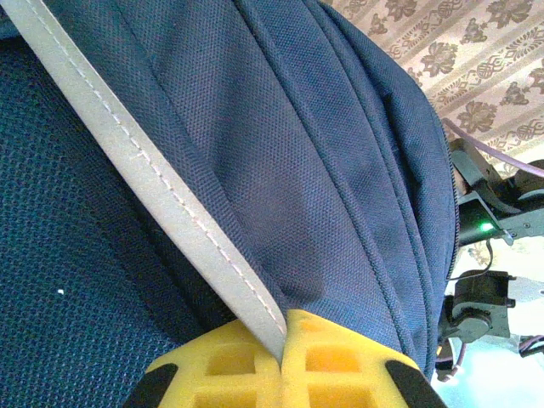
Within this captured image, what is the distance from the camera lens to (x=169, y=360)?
0.064 meters

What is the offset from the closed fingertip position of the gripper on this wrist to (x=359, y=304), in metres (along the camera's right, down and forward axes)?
(0.023, -0.005, 0.003)

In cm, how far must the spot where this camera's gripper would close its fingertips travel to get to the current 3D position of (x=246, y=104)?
6.3

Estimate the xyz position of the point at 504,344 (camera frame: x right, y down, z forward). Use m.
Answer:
(0.475, 0.290, 0.678)

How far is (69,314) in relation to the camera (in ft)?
0.252

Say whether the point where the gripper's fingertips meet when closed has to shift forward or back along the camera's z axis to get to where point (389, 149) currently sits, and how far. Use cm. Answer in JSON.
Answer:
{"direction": "forward", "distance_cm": 3.4}

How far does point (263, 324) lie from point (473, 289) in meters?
0.491

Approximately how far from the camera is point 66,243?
7.6 centimetres

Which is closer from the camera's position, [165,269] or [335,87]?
[165,269]

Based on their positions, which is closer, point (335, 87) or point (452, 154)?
point (335, 87)

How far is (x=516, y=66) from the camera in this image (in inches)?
23.44

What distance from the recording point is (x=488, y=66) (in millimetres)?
622

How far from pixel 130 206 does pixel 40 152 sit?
0.023 metres

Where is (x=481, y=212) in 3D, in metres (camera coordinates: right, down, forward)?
(0.237, 0.009, 0.376)

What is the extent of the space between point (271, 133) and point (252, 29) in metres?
0.035

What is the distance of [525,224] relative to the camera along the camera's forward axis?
345mm

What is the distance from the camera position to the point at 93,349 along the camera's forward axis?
0.077 metres

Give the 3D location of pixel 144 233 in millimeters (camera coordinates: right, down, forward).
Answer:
(-31, 7, 78)

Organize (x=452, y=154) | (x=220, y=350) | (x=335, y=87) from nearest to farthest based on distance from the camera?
(x=220, y=350) → (x=335, y=87) → (x=452, y=154)

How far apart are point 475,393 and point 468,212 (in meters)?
0.383

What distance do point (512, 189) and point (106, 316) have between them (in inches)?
16.65

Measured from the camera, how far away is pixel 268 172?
0.301 ft

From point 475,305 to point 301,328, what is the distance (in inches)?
18.37

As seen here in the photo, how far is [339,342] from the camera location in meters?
0.070

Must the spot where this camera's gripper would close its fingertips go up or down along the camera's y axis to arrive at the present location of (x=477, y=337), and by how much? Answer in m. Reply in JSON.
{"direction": "down", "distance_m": 0.151}

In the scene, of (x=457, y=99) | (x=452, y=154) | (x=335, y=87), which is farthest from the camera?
(x=457, y=99)

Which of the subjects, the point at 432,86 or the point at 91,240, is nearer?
the point at 91,240
